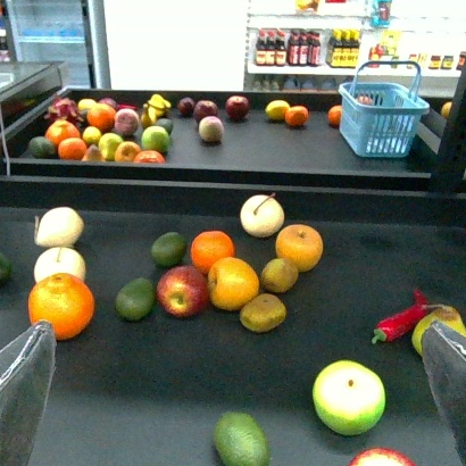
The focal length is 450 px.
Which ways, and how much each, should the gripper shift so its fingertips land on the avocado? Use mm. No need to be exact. I'd say 40 millimetres right, 373 millimetres down and 237 millimetres forward.
